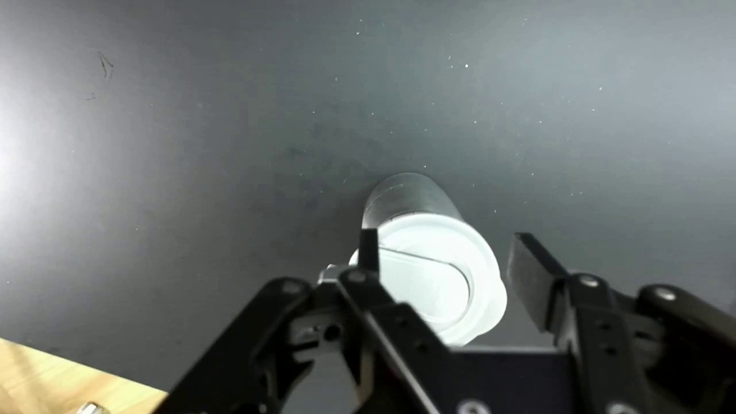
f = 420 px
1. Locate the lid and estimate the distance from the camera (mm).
(448, 236), 242 millimetres
